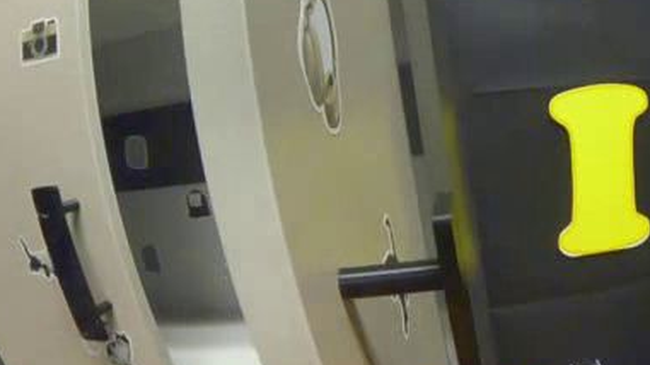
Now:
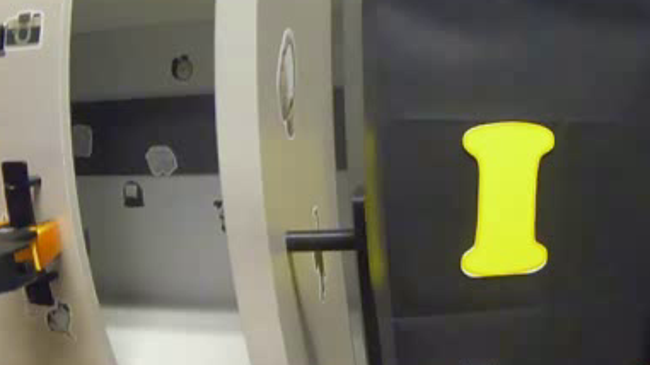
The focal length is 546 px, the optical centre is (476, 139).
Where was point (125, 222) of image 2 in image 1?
[192, 234]
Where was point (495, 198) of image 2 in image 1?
[589, 169]
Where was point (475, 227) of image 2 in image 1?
[570, 202]
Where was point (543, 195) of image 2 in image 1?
[640, 161]
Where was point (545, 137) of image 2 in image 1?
[637, 97]
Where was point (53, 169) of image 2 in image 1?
[89, 190]
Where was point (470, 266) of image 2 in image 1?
[568, 245]
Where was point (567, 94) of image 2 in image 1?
out of view
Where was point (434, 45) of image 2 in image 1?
[506, 10]
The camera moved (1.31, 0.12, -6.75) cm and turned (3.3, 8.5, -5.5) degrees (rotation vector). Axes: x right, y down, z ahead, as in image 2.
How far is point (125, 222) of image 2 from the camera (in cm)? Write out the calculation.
In image 1: (192, 234)
Lens distortion: too large to triangulate
Depth ~ 62.1 cm
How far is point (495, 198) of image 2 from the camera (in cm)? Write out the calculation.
In image 1: (589, 169)
Lens distortion: too large to triangulate
Depth ~ 85.7 cm
